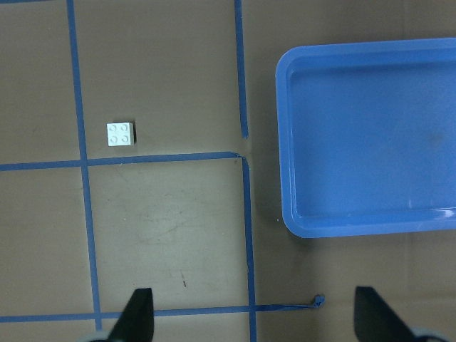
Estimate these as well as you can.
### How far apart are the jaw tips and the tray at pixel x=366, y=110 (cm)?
40.3 cm.

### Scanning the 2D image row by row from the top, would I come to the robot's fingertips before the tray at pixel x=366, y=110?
No.

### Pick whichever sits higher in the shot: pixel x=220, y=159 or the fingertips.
Pixel x=220, y=159.

